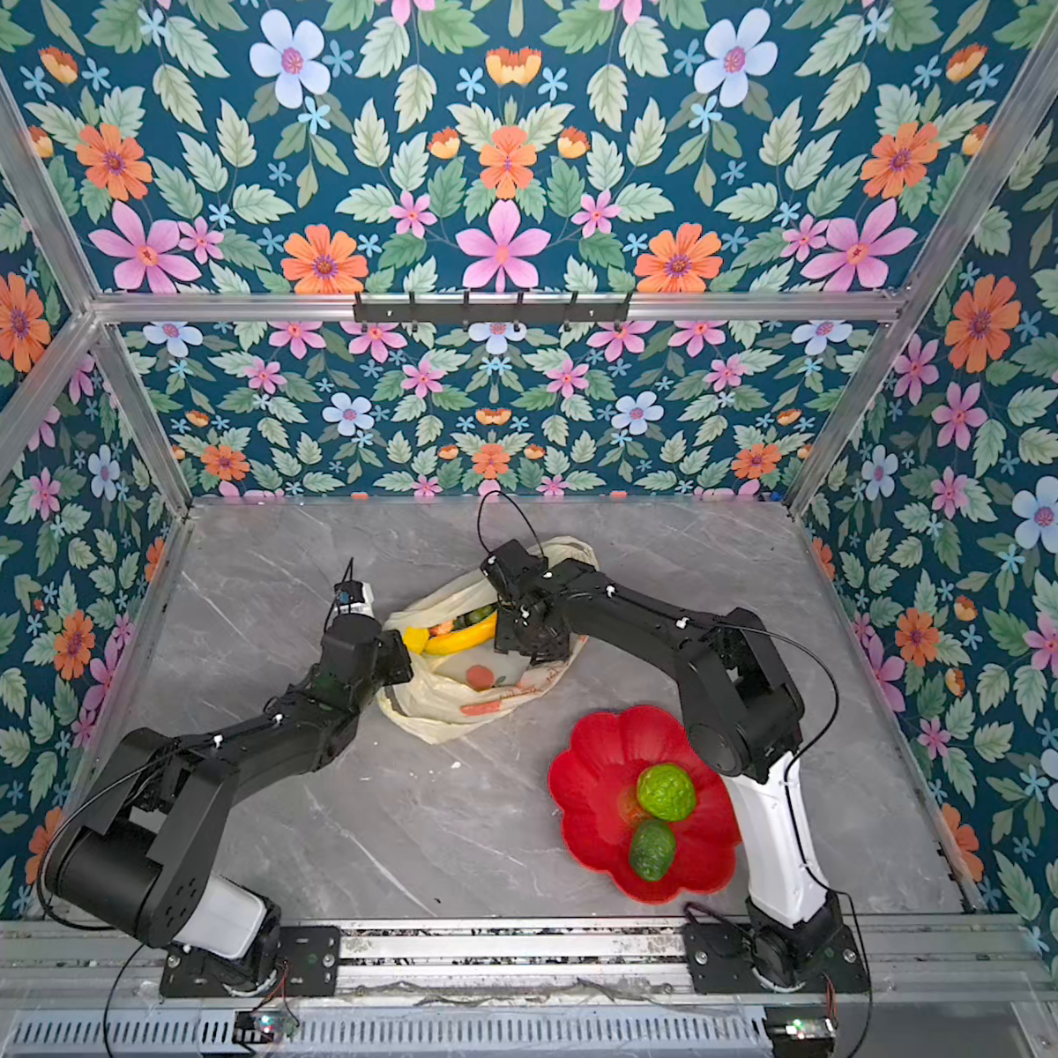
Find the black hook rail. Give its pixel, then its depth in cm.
(576, 309), 93.6 cm
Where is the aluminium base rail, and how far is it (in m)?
(600, 967), 0.755 m
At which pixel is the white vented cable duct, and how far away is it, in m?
(541, 1032), 0.716 m
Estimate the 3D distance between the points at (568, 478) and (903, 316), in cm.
56.4
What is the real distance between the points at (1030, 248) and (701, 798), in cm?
77.9
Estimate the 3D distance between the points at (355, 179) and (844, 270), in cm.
69.4
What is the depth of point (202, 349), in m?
1.02
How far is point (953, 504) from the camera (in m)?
0.89
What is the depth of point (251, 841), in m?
0.85
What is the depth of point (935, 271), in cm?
89.6
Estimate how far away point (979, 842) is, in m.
0.85
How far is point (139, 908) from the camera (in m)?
0.43
